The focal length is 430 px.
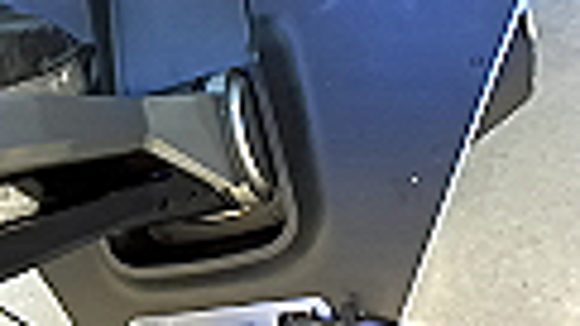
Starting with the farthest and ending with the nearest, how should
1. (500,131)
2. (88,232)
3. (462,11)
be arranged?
1. (500,131)
2. (462,11)
3. (88,232)

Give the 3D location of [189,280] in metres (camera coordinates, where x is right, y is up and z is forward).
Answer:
(-0.101, -0.117, 0.430)

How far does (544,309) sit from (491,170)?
0.740 feet

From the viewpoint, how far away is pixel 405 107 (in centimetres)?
38.8

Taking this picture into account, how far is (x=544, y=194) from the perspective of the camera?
0.675m

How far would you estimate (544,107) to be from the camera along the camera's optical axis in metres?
0.661

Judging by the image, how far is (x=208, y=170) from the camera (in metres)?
0.308

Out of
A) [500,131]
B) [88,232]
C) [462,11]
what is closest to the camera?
[88,232]

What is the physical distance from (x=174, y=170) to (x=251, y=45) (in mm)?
158

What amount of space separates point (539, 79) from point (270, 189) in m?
0.493

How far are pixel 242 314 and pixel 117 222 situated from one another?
0.214 metres

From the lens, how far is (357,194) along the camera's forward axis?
0.393 metres

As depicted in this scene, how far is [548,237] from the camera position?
68.0 centimetres

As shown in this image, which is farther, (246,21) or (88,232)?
(246,21)

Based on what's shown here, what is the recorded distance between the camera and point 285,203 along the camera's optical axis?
1.274ft

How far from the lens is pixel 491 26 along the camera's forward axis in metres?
0.373

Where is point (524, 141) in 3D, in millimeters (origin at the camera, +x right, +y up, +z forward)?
(350, 33, 671)

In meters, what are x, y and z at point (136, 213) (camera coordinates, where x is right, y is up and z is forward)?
(-0.093, -0.030, 0.258)

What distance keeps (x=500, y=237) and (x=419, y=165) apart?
15.41 inches

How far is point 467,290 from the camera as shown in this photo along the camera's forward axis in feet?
2.333

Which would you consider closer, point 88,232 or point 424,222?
point 88,232

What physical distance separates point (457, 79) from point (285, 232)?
200 millimetres

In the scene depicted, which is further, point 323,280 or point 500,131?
point 500,131
